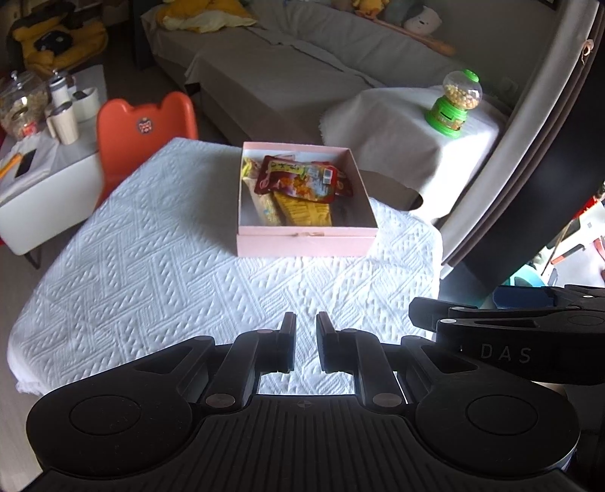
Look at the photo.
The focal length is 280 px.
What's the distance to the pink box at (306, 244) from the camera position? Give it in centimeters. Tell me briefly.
39.7cm, roughly.
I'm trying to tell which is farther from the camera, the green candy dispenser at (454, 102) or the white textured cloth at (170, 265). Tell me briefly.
Looks like the green candy dispenser.
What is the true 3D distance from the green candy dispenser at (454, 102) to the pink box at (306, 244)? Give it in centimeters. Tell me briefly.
Just about 41.4cm.
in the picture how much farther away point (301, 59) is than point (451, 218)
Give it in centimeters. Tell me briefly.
23.7cm farther.
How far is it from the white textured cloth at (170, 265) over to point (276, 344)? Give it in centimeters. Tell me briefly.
Just about 33.0cm.
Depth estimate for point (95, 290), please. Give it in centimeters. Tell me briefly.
Estimated at 32.9cm.
